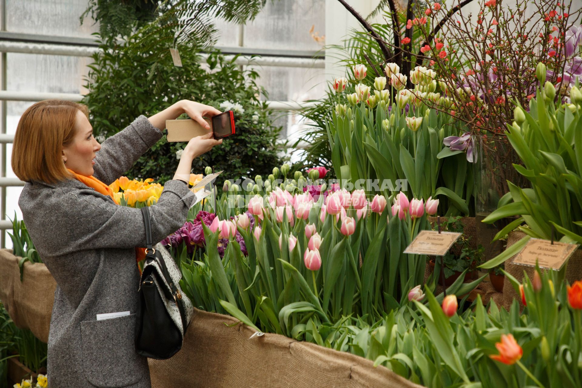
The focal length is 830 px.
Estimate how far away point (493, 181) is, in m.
2.473
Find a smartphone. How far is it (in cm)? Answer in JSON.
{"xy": [197, 129], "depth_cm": 266.9}
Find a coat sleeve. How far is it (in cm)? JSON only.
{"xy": [117, 220], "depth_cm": 233.3}
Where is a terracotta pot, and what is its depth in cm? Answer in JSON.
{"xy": [452, 276], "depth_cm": 258.3}
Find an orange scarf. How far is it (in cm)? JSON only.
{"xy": [105, 192], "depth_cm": 251.0}
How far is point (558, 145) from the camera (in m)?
2.119
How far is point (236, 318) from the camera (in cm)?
234.5
